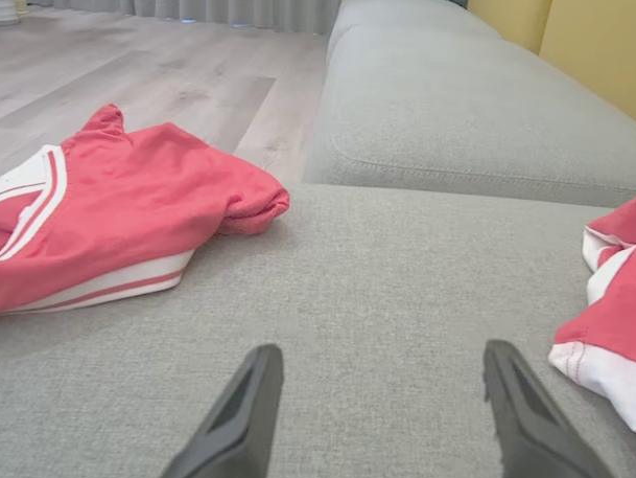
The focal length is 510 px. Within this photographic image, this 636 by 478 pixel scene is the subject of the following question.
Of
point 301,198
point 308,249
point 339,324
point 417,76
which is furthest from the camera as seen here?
point 417,76

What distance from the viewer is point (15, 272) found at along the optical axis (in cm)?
26.0

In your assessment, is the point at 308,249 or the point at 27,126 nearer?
the point at 308,249

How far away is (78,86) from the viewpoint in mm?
2105

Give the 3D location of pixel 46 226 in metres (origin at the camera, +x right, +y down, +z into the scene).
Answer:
(-0.159, -0.006, 0.324)

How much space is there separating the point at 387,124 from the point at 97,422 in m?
0.56

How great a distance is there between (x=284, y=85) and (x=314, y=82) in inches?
6.06

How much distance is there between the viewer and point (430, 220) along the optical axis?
395mm

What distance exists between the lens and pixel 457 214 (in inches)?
16.20

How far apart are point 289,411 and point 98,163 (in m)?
0.25

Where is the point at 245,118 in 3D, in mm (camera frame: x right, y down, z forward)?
(-241, -407, 1876)

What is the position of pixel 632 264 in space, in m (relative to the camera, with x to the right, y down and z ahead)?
(0.175, 0.012, 0.267)

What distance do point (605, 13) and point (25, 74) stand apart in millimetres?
2056

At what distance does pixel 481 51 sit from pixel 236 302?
3.635ft

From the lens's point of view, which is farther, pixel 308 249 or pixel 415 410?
pixel 308 249

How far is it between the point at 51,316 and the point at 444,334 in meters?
0.21

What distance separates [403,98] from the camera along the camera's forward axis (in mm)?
790

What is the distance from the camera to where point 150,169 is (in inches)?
14.66

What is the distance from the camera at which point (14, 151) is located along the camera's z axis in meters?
1.51

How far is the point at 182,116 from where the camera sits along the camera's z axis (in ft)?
6.11

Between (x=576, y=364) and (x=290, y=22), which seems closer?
(x=576, y=364)

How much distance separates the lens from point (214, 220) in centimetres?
32.2

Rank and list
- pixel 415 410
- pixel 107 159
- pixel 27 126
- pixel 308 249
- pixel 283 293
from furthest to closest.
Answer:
pixel 27 126 → pixel 107 159 → pixel 308 249 → pixel 283 293 → pixel 415 410
